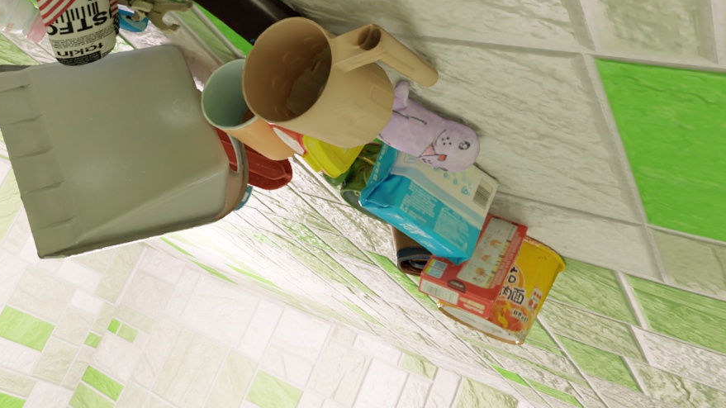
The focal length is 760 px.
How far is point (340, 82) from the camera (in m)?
0.554
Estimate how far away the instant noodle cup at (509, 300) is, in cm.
92.7
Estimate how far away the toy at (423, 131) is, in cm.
68.2
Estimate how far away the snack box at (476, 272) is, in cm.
80.9
